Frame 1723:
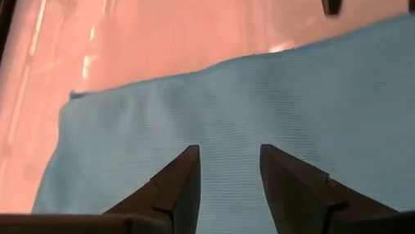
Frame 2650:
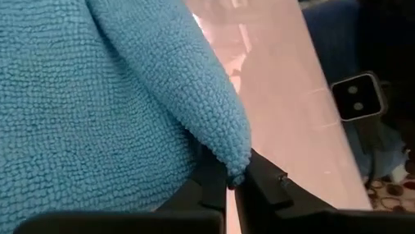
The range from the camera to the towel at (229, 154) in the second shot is 9.1 centimetres.
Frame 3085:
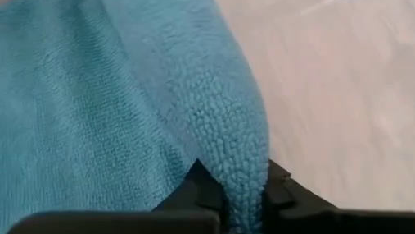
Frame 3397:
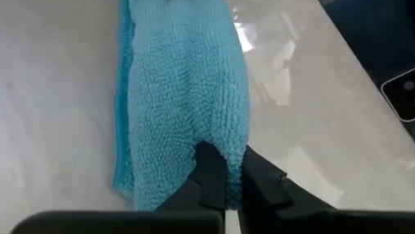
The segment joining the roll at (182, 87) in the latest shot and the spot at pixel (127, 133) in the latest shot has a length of 3.8 centimetres.
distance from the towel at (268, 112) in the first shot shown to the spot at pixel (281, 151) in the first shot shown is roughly 9.4 centimetres
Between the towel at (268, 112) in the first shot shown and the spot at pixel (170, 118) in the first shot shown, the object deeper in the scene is the spot at pixel (170, 118) in the first shot shown.
